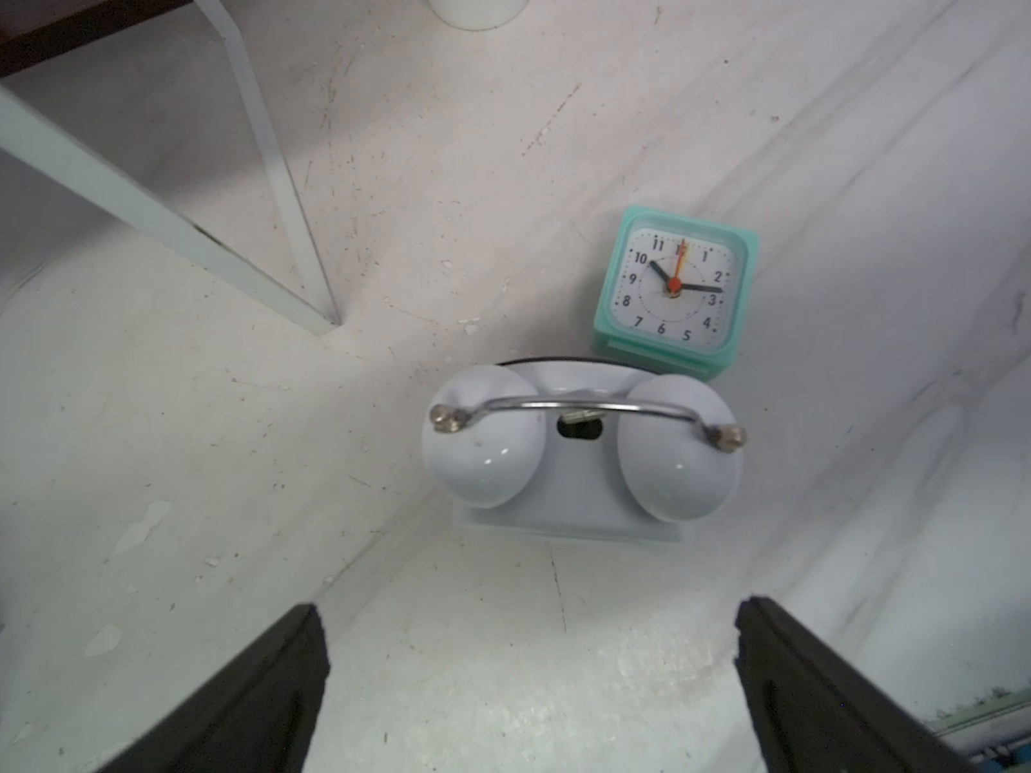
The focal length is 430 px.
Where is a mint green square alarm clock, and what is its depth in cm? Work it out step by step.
Pixel: (671, 310)
Opposite edges: (605, 278), (744, 310)
Size in pixels = √((744 - 605)² + (310 - 278)²) = 143 px
True size ≈ 6.0 cm
Depth = focal length × true size / size in pixels = 430 × 6.0 / 143 = 18.0 cm
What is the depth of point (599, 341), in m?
0.198
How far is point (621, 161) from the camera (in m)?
0.236
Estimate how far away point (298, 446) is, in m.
0.214
